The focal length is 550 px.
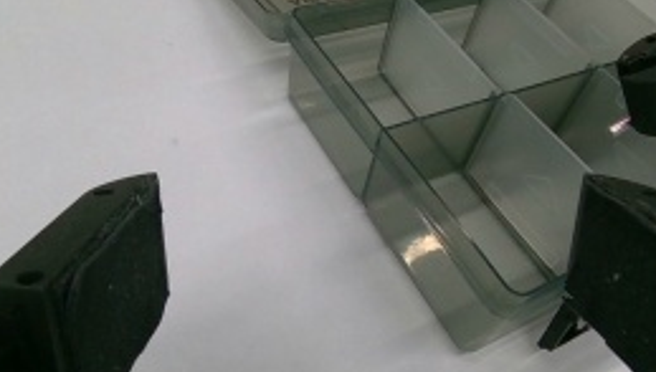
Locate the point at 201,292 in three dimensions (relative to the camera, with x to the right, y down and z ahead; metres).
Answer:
(-0.040, 0.033, 0.172)

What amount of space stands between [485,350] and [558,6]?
0.181 metres

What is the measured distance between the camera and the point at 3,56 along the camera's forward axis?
0.224 metres

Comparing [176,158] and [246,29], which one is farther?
[246,29]

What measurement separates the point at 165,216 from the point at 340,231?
0.197ft

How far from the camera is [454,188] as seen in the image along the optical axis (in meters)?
0.211

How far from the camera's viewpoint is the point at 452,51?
0.202 metres

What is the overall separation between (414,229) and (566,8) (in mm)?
164

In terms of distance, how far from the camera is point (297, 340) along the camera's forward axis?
16.6 centimetres

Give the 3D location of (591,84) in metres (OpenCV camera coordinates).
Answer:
(0.100, -0.038, 0.208)

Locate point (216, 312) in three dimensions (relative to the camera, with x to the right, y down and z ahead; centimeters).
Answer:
(-3.4, 3.9, 16.8)

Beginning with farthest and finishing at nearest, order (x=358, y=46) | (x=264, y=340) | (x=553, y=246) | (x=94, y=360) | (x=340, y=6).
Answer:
(x=358, y=46) → (x=340, y=6) → (x=553, y=246) → (x=264, y=340) → (x=94, y=360)

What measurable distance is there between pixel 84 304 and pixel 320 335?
104mm

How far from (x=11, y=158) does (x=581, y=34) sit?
0.818ft

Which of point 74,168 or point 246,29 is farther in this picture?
point 246,29

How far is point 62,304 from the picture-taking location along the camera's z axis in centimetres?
6.9

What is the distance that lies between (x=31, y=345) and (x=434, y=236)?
107 mm

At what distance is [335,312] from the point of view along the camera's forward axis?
17.4 centimetres

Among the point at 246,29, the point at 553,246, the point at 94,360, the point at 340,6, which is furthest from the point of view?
the point at 246,29

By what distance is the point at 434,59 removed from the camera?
0.696ft

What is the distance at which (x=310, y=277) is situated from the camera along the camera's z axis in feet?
0.592

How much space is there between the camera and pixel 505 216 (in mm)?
203

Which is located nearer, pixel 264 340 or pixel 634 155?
pixel 264 340
